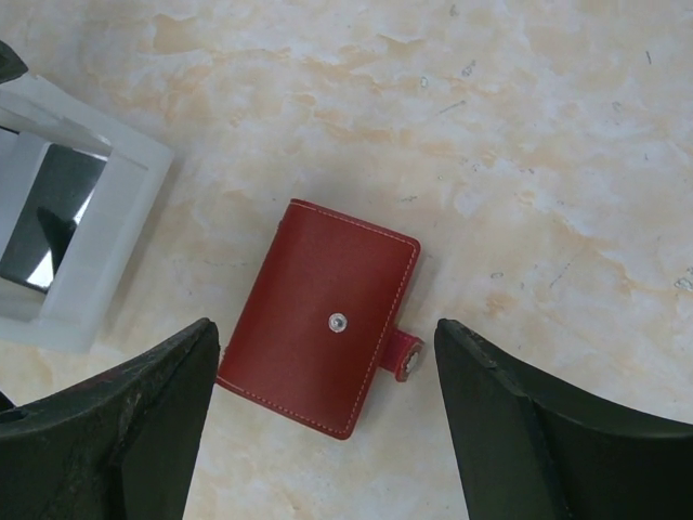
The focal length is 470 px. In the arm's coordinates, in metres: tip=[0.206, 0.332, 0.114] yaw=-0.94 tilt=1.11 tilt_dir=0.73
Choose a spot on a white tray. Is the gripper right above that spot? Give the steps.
White tray: at (131, 207)
Where the gripper would land: (365, 343)
Offset right in the image ≈ -0.123 m
Offset up in the image ≈ 0.072 m
Image right, in the arm's axes = (cos(yaw), sin(yaw)) = (cos(-0.94), sin(-0.94)) = (0.590, -0.808)
Image up, in the arm's axes = (-sin(yaw), cos(yaw)) = (0.808, 0.590)
Move = offset right × image right + offset up × image up = -0.123 × (0.590, -0.808) + 0.072 × (0.808, 0.590) = (-0.014, 0.142) m
Target = tip + move = (0.206, 0.332) + (-0.014, 0.142) = (0.192, 0.474) m
Length of the move = √((-0.014)² + 0.142²) = 0.143 m
Lined up (within 0.02 m)? 0.143 ≥ 0.02, so no
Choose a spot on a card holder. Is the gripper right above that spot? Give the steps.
Card holder: at (310, 282)
Where the gripper would land: (365, 343)
Offset right in the image ≈ -0.027 m
Offset up in the image ≈ 0.031 m
Image right, in the arm's axes = (cos(yaw), sin(yaw)) = (cos(-0.94), sin(-0.94)) = (0.590, -0.808)
Image up, in the arm's axes = (-sin(yaw), cos(yaw)) = (0.808, 0.590)
Move = offset right × image right + offset up × image up = -0.027 × (0.590, -0.808) + 0.031 × (0.808, 0.590) = (0.009, 0.040) m
Target = tip + move = (0.206, 0.332) + (0.009, 0.040) = (0.215, 0.372) m
Length of the move = √(0.009² + 0.040²) = 0.041 m
Lined up (within 0.02 m)? 0.041 ≥ 0.02, so no
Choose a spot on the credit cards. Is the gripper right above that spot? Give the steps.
Credit cards: at (12, 211)
Where the gripper would land: (365, 343)
Offset right in the image ≈ -0.211 m
Offset up in the image ≈ 0.080 m
Image right, in the arm's axes = (cos(yaw), sin(yaw)) = (cos(-0.94), sin(-0.94)) = (0.590, -0.808)
Image up, in the arm's axes = (-sin(yaw), cos(yaw)) = (0.808, 0.590)
Move = offset right × image right + offset up × image up = -0.211 × (0.590, -0.808) + 0.080 × (0.808, 0.590) = (-0.060, 0.218) m
Target = tip + move = (0.206, 0.332) + (-0.060, 0.218) = (0.146, 0.550) m
Length of the move = √((-0.060)² + 0.218²) = 0.226 m
Lined up (within 0.02 m)? 0.226 ≥ 0.02, so no
